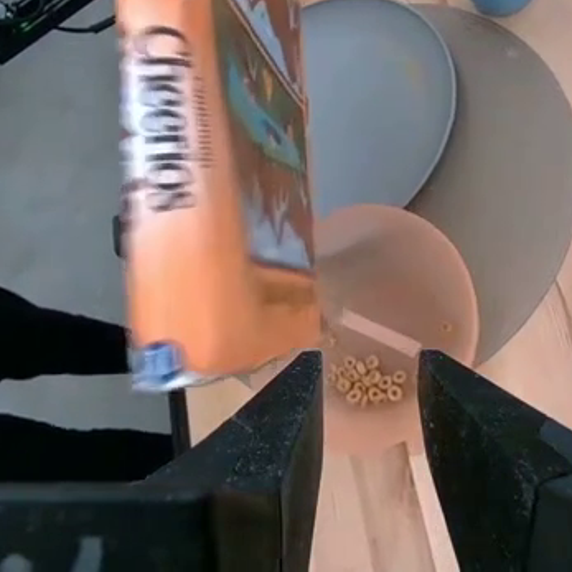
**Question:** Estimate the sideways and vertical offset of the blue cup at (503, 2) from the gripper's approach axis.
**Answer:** 13.6 cm right; 11.6 cm up

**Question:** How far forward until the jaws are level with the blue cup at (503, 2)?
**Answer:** 39.2 cm

